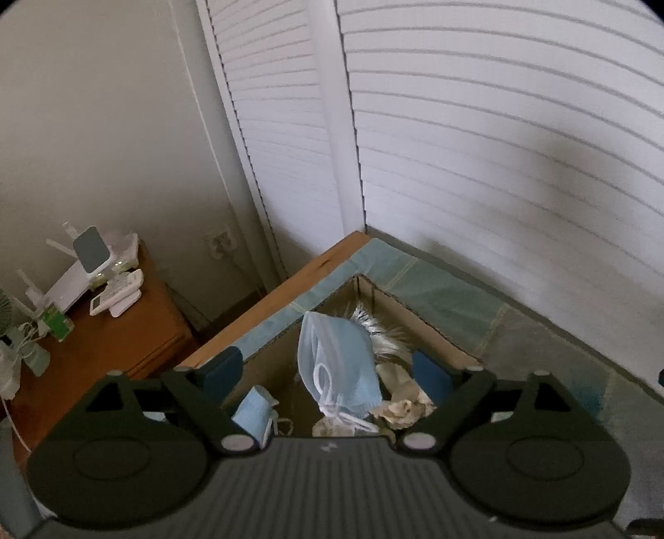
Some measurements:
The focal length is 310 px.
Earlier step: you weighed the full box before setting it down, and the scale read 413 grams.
quick q: the bedside table at pixel (99, 339) farther from cam than the open cardboard box at pixel (428, 330)? Yes or no?
Answer:
yes
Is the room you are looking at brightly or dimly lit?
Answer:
The room is rather dimly lit.
How far do you reckon pixel (391, 150) is from the blue face mask at pixel (340, 365)? [m]
Answer:
0.257
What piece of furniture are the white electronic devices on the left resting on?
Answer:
A brown wooden table
What distance is the blue face mask at pixel (340, 365) from the camera at? [m]
Answer:
0.204
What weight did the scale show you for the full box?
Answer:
413 grams
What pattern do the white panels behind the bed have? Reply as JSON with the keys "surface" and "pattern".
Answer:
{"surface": "white panels", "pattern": "parallel horizontal slats"}
